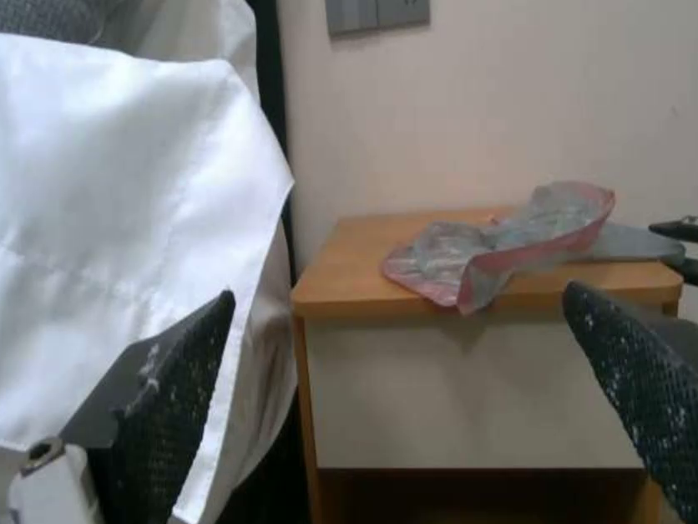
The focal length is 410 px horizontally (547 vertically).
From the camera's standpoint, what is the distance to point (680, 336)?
83mm

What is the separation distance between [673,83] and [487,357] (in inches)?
20.60

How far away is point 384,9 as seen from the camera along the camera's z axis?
0.67 metres

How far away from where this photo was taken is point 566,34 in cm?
64.6

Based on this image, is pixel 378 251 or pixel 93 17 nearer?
pixel 93 17

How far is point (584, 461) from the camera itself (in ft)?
1.44

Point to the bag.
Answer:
[500, 243]

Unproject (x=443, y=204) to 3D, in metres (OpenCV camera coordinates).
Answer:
(0.171, -0.077, 0.728)

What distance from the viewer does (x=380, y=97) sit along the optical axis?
70.5cm

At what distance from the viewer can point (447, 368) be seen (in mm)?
441

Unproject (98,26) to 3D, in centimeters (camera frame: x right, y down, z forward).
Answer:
(-25.1, -17.7, 41.8)

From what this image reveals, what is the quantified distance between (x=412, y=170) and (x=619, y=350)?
0.65 metres

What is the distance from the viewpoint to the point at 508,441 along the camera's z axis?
0.45 meters

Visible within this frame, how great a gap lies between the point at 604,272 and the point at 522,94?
0.33 metres

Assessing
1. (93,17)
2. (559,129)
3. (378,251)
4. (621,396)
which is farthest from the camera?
(559,129)

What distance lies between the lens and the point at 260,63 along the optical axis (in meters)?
0.68

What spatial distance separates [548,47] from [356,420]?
1.780 ft

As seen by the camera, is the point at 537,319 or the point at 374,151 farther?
the point at 374,151
